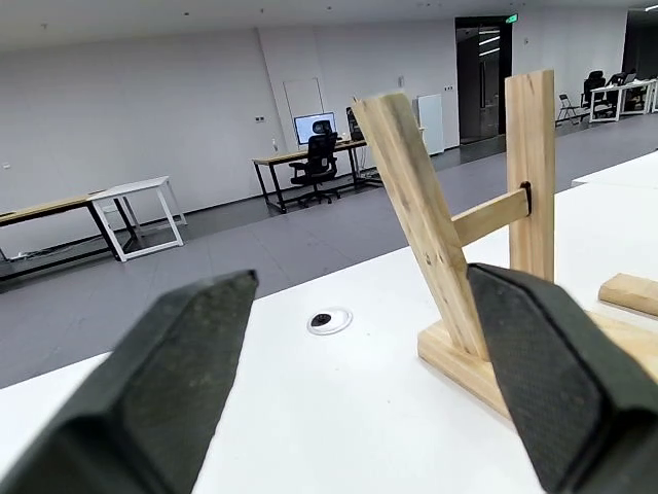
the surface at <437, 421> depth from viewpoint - 24.5 centimeters.
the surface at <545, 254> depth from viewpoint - 25.5 centimeters.
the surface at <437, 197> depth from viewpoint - 20.1 centimeters.
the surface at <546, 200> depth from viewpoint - 24.0 centimeters.
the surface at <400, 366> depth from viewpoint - 30.3 centimeters.
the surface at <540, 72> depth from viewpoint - 21.0 centimeters.
